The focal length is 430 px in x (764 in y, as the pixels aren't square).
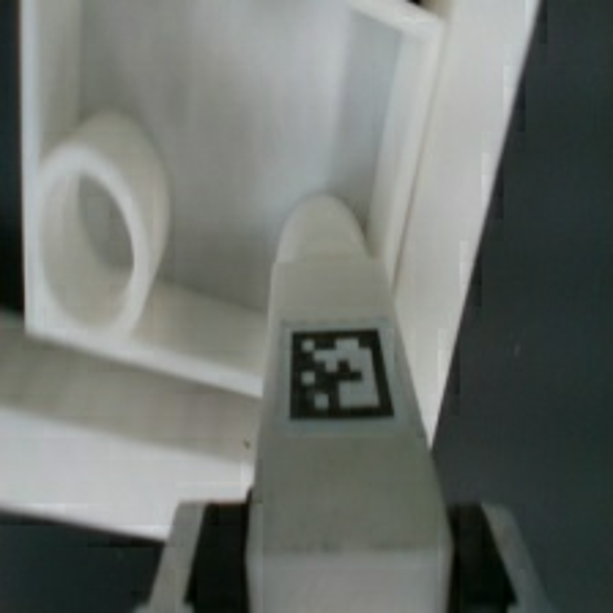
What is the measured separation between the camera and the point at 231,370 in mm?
133

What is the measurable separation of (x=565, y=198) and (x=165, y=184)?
0.138 m

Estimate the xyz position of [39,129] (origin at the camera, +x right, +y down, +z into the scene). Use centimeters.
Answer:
(-7.1, -2.5, 11.3)

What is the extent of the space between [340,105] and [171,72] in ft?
0.174

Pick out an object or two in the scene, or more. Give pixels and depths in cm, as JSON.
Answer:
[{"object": "blocky white leg", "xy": [343, 357], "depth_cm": 8.6}]

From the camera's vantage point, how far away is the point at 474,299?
0.528 ft

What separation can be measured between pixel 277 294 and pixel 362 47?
0.062 m

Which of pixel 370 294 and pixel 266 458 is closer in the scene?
pixel 266 458

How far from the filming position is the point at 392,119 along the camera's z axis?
0.436 ft

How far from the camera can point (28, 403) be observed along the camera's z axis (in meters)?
0.134

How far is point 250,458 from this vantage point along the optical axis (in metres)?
0.142

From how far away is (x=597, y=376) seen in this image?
0.567 feet

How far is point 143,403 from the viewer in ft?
0.469

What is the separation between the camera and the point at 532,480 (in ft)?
0.602

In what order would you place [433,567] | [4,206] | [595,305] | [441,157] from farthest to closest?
1. [595,305]
2. [4,206]
3. [441,157]
4. [433,567]

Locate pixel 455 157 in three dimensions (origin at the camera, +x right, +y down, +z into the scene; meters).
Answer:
(0.039, -0.022, 0.118)

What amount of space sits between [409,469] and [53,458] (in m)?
0.118

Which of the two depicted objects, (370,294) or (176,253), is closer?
(370,294)
